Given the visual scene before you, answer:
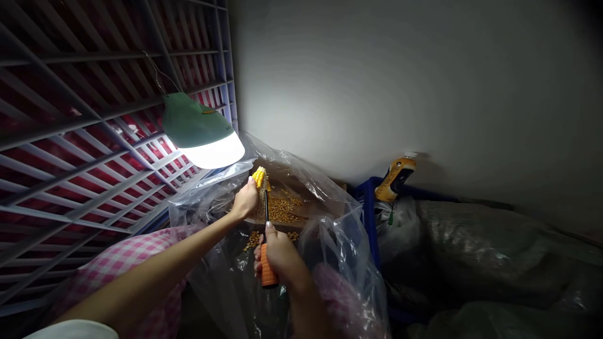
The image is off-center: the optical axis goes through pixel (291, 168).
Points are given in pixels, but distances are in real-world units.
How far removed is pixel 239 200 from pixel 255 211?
0.049m

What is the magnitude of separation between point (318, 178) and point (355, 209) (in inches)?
6.54

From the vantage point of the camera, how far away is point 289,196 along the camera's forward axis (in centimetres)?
75.4

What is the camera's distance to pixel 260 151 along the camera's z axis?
59.4 cm

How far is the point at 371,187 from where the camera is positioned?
1.720 ft

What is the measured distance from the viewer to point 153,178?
280 millimetres

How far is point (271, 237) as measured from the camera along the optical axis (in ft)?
0.798

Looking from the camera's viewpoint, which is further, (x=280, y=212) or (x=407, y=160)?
(x=280, y=212)

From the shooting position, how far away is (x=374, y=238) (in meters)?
0.379

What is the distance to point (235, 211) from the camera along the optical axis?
291 mm

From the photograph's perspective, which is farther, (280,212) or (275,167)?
(280,212)

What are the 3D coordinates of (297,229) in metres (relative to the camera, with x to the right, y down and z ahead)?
(0.019, 0.260, 0.477)

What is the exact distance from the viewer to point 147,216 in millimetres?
302

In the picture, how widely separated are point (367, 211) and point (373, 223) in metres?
0.048

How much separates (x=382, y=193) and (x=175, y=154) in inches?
22.70

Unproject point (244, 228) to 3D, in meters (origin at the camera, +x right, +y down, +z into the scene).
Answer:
(-0.140, 0.237, 0.441)

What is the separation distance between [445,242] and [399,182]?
22.8 centimetres

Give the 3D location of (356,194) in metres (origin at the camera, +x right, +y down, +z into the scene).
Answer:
(0.268, 0.138, 0.607)

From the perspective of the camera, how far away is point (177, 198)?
0.950 feet

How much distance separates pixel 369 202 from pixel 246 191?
38.4cm
